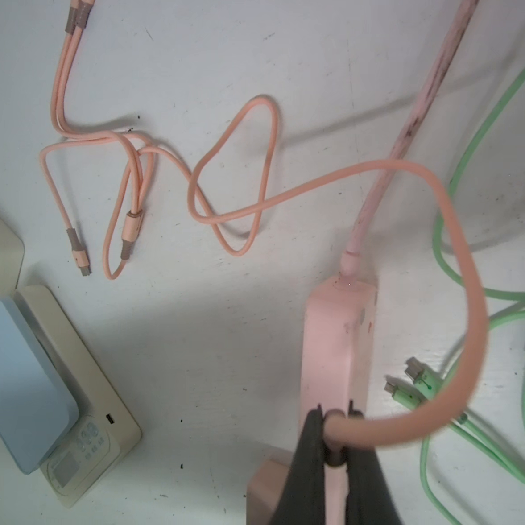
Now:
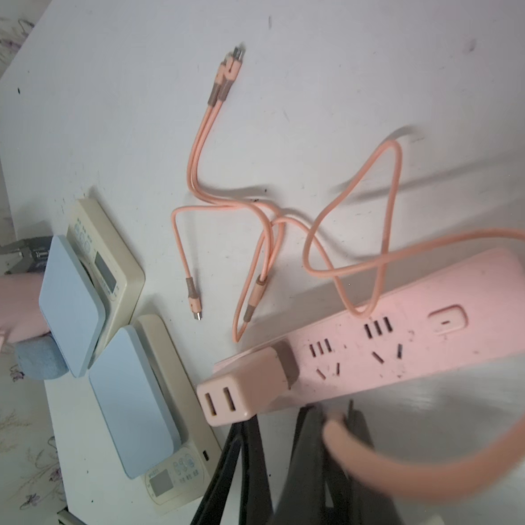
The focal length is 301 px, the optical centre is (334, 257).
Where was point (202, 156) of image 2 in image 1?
[67, 91]
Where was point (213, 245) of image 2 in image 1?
[92, 189]
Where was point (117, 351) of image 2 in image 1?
out of view
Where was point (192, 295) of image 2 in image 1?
[75, 248]
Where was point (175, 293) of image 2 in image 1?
[60, 255]
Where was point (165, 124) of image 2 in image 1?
[24, 66]
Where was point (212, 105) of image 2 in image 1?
[70, 33]
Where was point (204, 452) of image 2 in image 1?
[107, 415]
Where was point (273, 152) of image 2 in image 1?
[139, 74]
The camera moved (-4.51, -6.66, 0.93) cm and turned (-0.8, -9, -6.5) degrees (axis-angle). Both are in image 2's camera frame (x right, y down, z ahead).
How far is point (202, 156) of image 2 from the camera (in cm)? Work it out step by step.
Match in image 1: (67, 91)
Lens distortion: small, but non-square pixels can throw off triangulation
Depth by eye ~ 26.2 cm
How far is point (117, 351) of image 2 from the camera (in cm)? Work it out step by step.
Match in image 1: out of view, so can't triangulate
Depth by eye ~ 30.8 cm
